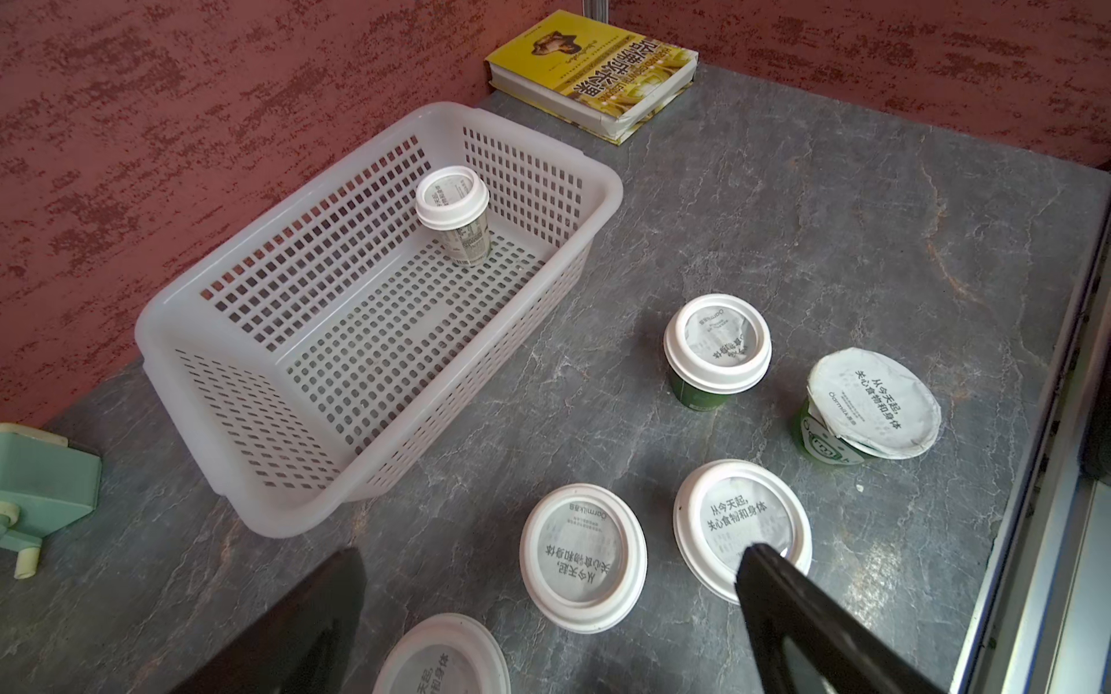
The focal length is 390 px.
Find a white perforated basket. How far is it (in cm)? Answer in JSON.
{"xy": [326, 340], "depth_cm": 40.6}
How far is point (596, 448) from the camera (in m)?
0.324
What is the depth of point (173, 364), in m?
0.289
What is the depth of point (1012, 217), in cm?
38.7
